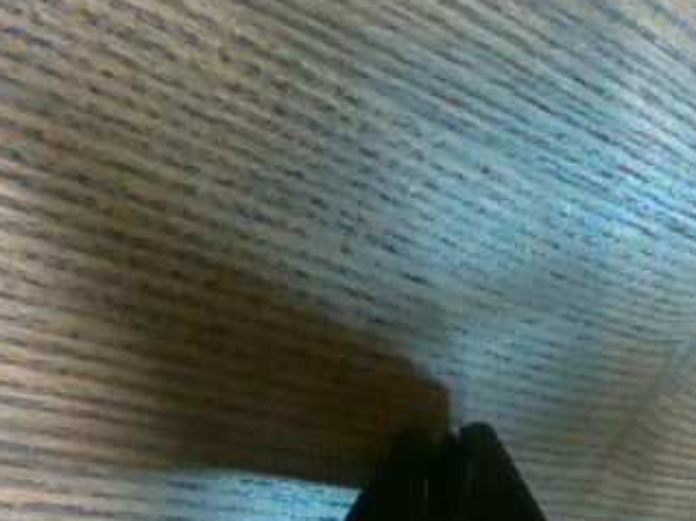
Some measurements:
(1) Tell me if the spot at [348, 158] is nearer to the camera than 1 inch. Return a boolean.
Solution: False
(2) Please identify which of the spot at [75, 129] and the spot at [526, 362] is nearest the camera.
Solution: The spot at [75, 129]
(3) How far back from the lens is the spot at [149, 352]? Round it.
Solution: 3 inches
(4) What depth does the camera see the spot at [692, 426] at? Round it.
Solution: 5 inches
(5) What's the depth to the spot at [238, 22]? Round it.
Solution: 3 inches
(6) If you stretched a string from the spot at [526, 362] straight to the spot at [64, 402], how long would it be? Round it.
Solution: 2 inches
(7) How distant is the spot at [75, 129] from the spot at [692, 426]? Round it.
Solution: 4 inches
